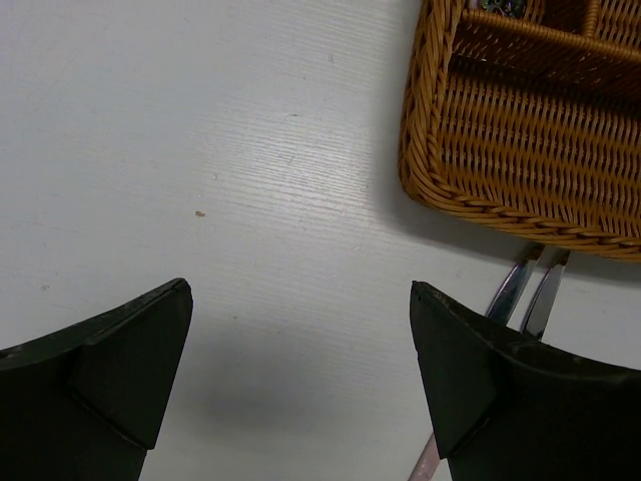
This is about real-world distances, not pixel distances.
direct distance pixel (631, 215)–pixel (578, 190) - 4.9 centimetres.
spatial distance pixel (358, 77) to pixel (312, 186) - 9.1 centimetres.
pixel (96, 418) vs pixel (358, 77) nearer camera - Pixel (96, 418).
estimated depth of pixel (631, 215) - 30.7 centimetres.
